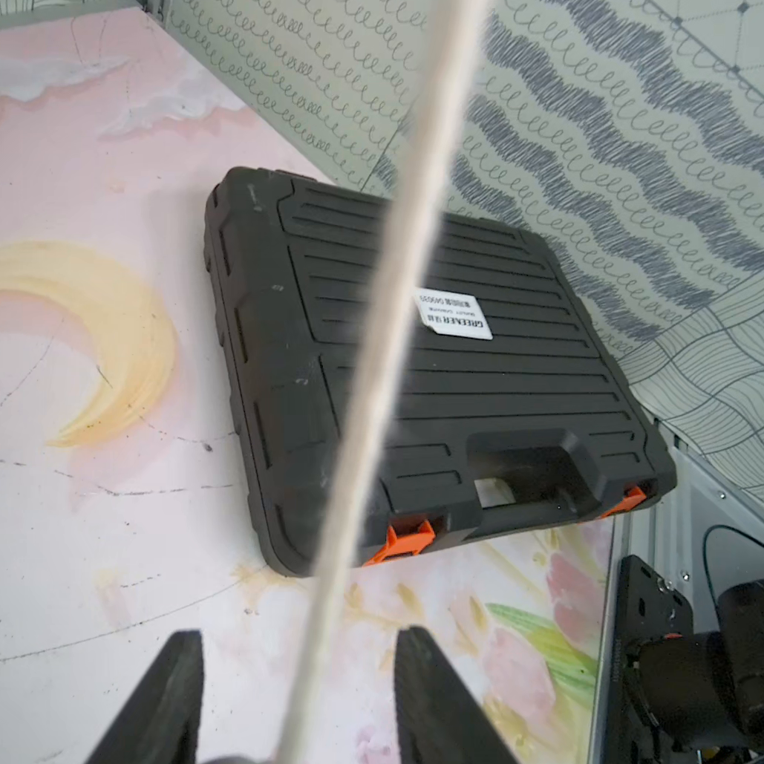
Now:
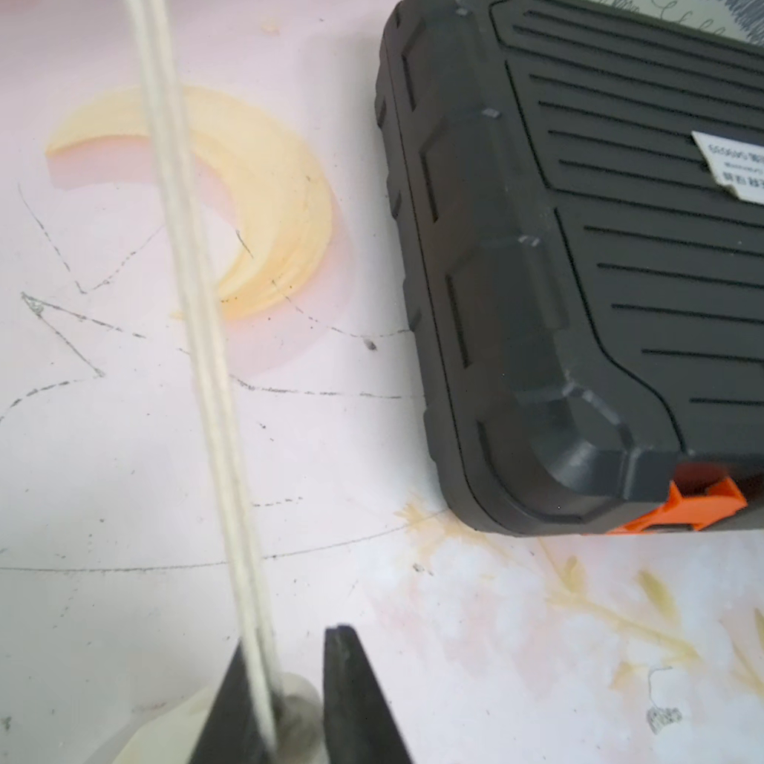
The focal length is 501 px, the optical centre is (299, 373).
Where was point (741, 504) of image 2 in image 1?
[433, 536]
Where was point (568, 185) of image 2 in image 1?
[328, 338]
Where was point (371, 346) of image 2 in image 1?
[208, 448]
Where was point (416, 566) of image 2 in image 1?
[246, 610]
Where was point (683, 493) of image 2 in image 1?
[399, 534]
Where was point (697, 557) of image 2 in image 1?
[435, 568]
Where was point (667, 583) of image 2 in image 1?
[415, 590]
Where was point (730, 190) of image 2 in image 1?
[431, 327]
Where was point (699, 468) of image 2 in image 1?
[404, 519]
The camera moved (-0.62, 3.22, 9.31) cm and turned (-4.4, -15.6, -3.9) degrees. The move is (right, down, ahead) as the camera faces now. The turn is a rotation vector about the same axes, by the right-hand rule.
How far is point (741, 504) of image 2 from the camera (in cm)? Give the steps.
Match in image 1: (433, 536)
Lens distortion: small, but non-square pixels can throw off triangulation
Depth by eye ≈ 17.6 cm
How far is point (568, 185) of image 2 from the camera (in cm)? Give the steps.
Match in image 1: (328, 338)
Lens distortion: small, but non-square pixels can throw off triangulation
Depth by eye ≈ 20.7 cm
